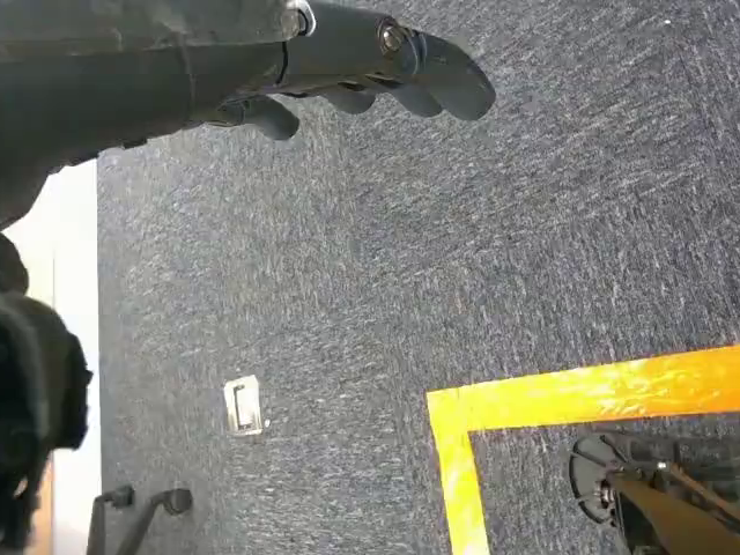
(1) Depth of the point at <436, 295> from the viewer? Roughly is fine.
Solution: Looks like 72 centimeters.
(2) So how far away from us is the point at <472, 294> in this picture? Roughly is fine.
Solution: The depth is 67 centimeters.
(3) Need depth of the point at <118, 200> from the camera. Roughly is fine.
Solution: 156 centimeters from the camera.
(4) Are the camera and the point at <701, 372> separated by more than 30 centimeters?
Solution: yes
